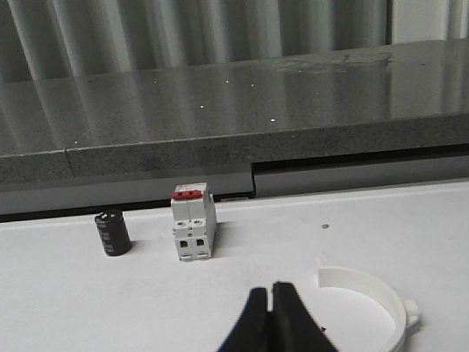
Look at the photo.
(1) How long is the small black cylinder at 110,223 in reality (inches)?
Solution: 2.0 inches
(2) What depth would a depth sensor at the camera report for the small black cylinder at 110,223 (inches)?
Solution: 18.7 inches
